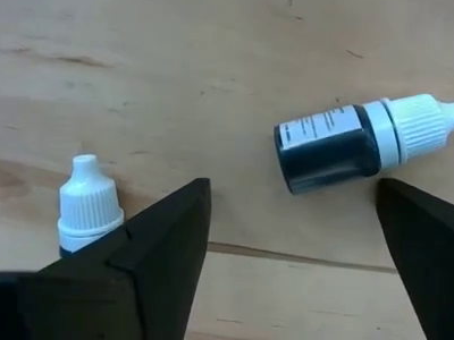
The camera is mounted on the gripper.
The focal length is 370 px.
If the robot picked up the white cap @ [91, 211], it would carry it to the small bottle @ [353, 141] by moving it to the right in the frame.
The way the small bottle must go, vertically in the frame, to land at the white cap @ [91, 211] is down.
